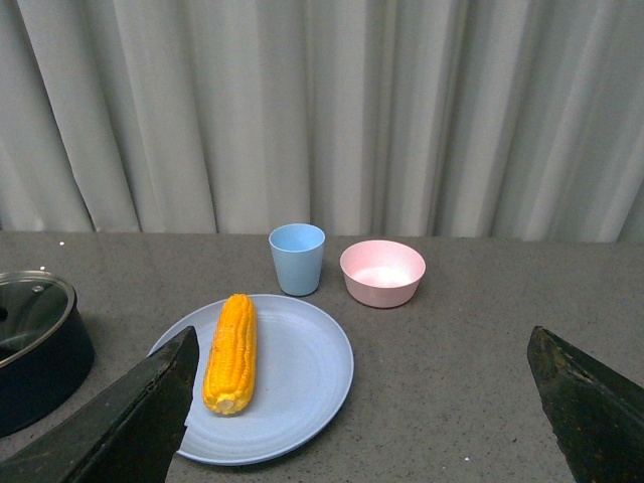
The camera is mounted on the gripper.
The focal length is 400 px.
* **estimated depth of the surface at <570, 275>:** 61.6 cm
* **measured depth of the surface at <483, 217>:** 71.7 cm
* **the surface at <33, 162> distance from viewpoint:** 66.6 cm
